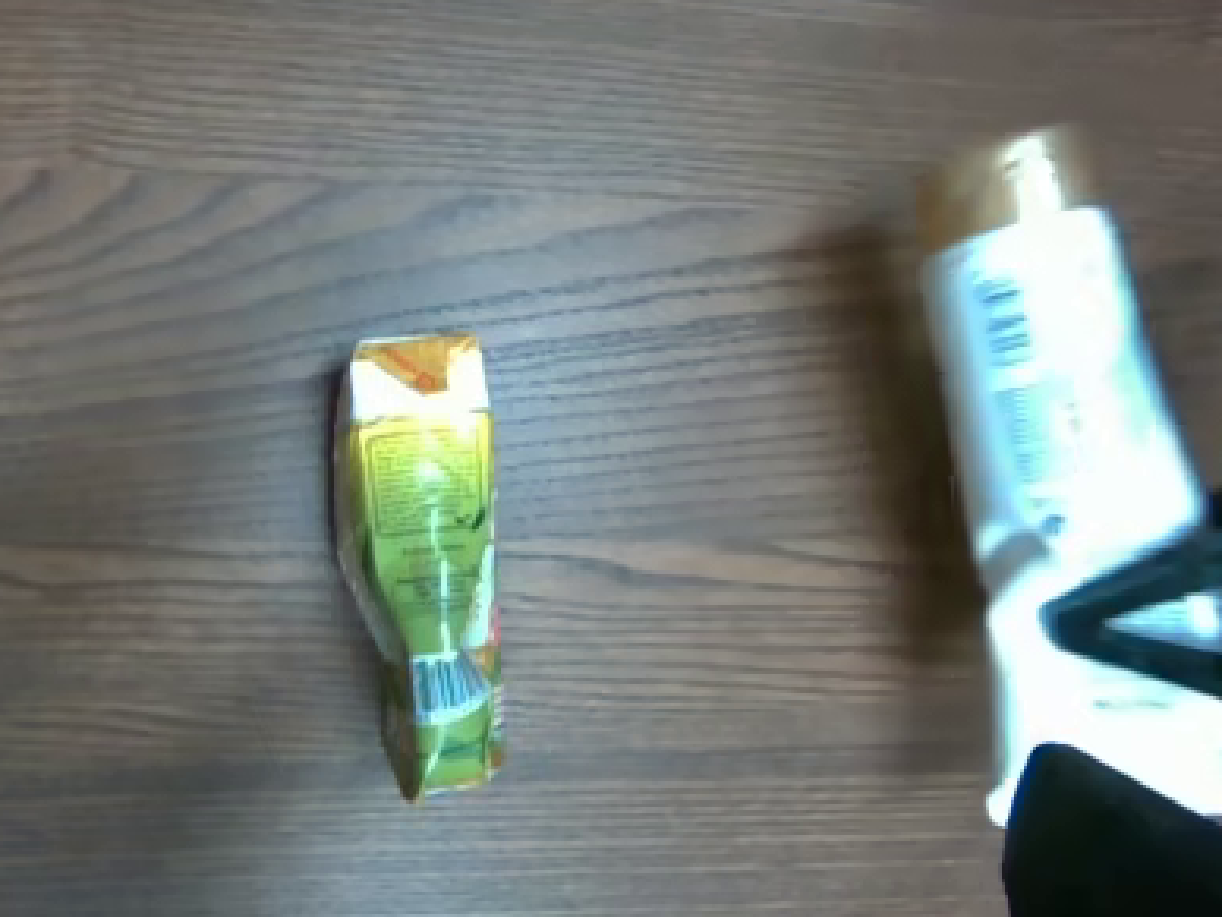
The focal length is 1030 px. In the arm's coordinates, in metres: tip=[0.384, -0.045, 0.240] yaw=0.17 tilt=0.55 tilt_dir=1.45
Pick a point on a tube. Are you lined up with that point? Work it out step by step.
Tube: pixel (1069, 455)
Where the gripper would land: (326, 594)
Offset right in the image: about 0.209 m
Offset up in the image: about 0.045 m
Image right, in the arm's axes = (cos(yaw), sin(yaw)) = (cos(0.17), sin(0.17)) = (0.986, 0.169)
Image up, in the arm's axes = (-sin(yaw), cos(yaw)) = (-0.169, 0.986)
Move = offset right * image right + offset up * image up = 0.209 * (0.986, 0.169) + 0.045 * (-0.169, 0.986) = (0.198, 0.080) m
Target = tip + move = (0.384, -0.045) + (0.198, 0.080) = (0.582, 0.035) m
Distance to move = sqrt(0.198^2 + 0.080^2) = 0.214 m
Lined up (within 0.02 m)? 0.214 >= 0.02, so no
